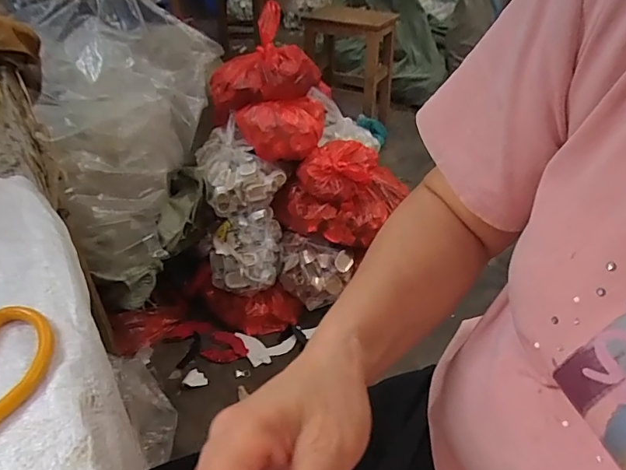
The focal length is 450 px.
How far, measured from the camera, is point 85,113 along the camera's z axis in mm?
943

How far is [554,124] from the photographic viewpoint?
234 millimetres

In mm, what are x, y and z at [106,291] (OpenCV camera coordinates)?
(-442, 121, 962)

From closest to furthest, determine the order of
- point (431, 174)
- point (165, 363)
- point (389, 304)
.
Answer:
point (389, 304), point (431, 174), point (165, 363)

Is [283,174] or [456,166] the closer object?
[456,166]

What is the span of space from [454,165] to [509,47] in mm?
74

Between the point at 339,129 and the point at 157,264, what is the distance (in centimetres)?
60.6

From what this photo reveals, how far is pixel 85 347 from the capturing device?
0.995 ft

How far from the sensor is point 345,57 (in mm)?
2612

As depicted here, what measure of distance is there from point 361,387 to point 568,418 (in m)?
0.103

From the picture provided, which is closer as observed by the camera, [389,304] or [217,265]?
[389,304]

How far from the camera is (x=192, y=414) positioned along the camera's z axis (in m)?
1.023

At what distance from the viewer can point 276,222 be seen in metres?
1.186

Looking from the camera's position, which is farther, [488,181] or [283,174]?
[283,174]

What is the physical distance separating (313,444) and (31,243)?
0.990 ft

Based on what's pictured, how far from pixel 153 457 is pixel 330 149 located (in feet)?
2.548

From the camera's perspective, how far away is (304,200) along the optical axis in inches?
45.37

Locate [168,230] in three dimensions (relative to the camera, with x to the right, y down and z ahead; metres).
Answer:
(-0.342, -0.009, 1.074)

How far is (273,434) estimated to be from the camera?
174 millimetres

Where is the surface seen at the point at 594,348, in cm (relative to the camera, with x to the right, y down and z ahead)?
(11.8, 4.8, 18.8)

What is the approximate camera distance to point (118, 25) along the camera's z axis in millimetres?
989

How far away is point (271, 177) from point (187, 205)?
227mm

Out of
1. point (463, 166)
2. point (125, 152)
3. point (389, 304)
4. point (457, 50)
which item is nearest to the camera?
point (389, 304)
